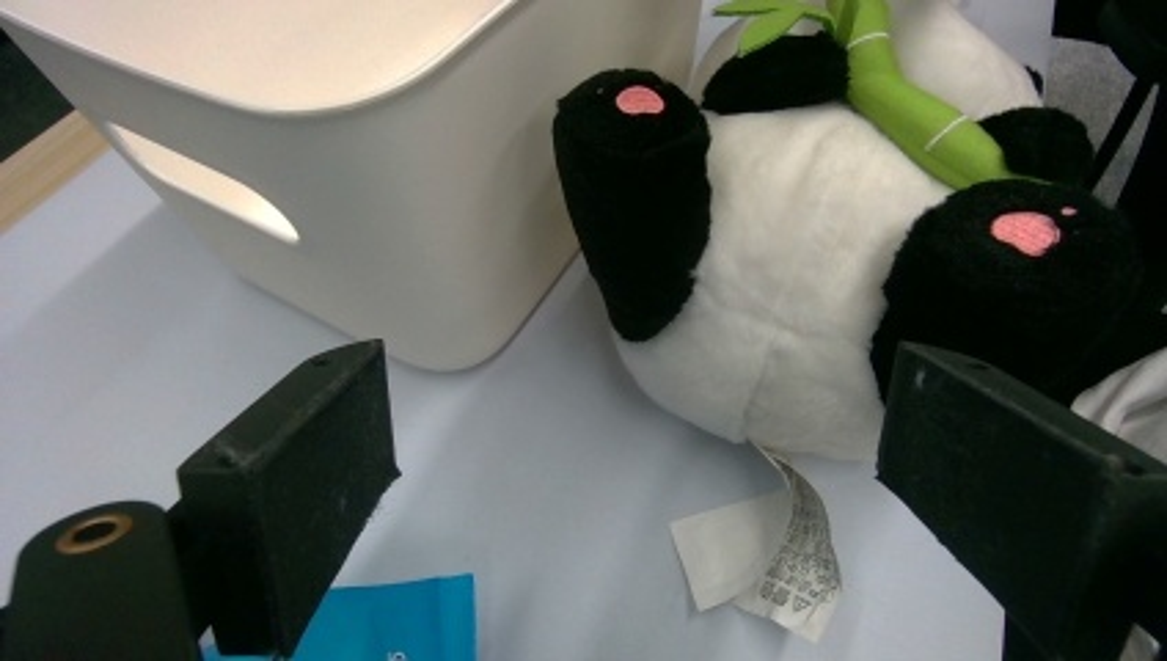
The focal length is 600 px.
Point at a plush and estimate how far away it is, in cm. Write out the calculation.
Location: (838, 213)
Edge pixels: (604, 299), (1087, 138)
Size in the image = √((1087 − 604)² + (299 − 138)²) = 509 px
True size ≈ 14.8 cm
Depth = focal length × true size / size in the image = 600 × 14.8 / 509 = 17.4 cm
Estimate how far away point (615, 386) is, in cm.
26.1
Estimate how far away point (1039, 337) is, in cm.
13.2
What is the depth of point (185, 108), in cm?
15.8
